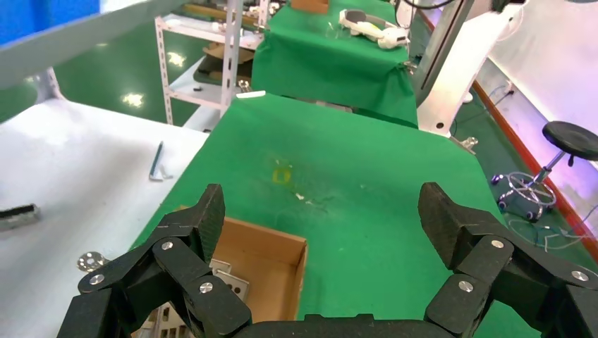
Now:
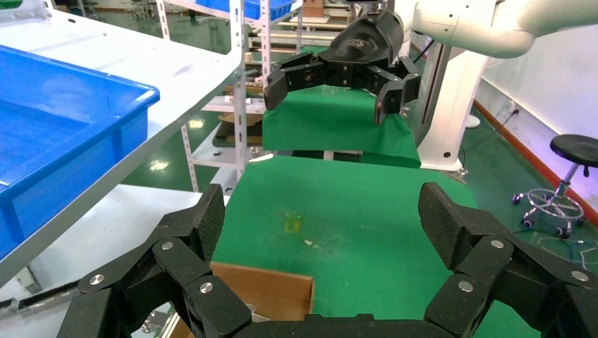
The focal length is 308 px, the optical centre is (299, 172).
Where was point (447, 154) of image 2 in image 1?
[440, 125]
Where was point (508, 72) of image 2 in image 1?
[511, 49]
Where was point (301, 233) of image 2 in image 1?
[292, 185]
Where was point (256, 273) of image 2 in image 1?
[237, 226]
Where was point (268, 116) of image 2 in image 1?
[261, 52]
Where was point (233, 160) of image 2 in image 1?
[217, 96]
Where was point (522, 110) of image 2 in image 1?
[518, 91]
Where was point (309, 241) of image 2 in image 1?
[300, 196]
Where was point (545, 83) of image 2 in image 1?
[547, 66]
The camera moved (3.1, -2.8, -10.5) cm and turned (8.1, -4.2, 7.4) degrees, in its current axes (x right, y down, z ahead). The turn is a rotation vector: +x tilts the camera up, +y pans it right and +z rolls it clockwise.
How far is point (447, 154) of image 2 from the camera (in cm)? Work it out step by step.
Match in image 1: (440, 125)
Lens distortion: small
Without the rotation = (440, 125) rotated by (-8.1, 4.2, -7.4) degrees = (461, 148)
Parallax in x = 461 - 447 = 14 px
Pixels from centre = 461 - 299 = 162 px
Depth = (focal length · move right - pixels from centre · move ahead) / parallax = (308 · 3.1 - 162 · (-10.5)) / 14 = (954.8 - (-1701)) / 14 = 2655.8 / 14 = 189.7 cm
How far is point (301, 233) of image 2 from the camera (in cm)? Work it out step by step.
Match in image 1: (292, 185)
Lens distortion: small
Without the rotation = (292, 185) rotated by (-8.1, 4.2, -7.4) degrees = (319, 228)
Parallax in x = 319 - 301 = 18 px
Pixels from centre = 319 - 299 = 20 px
Depth = (focal length · move right - pixels from centre · move ahead) / parallax = (308 · 3.1 - 20 · (-10.5)) / 18 = (954.8 - (-210)) / 18 = 1164.8 / 18 = 64.7 cm
